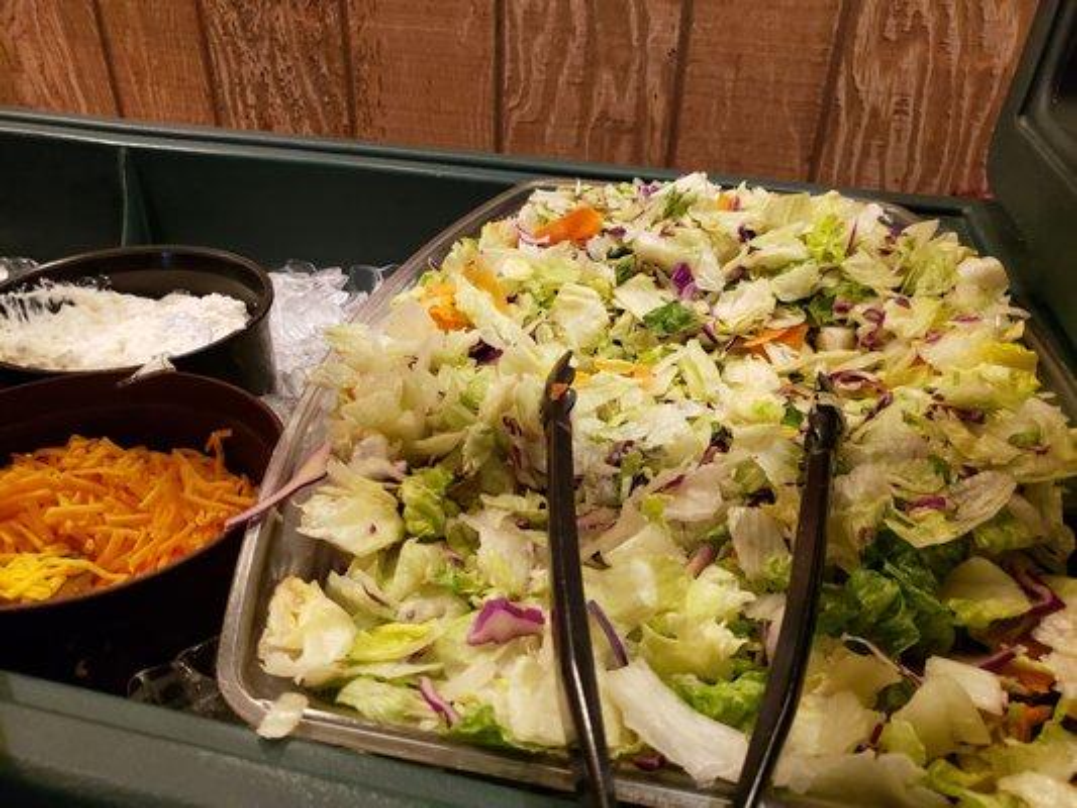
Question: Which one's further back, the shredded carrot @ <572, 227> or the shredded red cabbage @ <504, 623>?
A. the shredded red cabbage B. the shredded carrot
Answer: B.

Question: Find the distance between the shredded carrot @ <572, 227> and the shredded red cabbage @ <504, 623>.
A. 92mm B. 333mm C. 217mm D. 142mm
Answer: B.

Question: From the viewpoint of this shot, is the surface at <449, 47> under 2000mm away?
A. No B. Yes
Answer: B.

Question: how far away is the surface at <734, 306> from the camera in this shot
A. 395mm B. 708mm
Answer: B.

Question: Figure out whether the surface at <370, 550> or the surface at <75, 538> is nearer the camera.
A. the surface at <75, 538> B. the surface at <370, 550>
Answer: B.

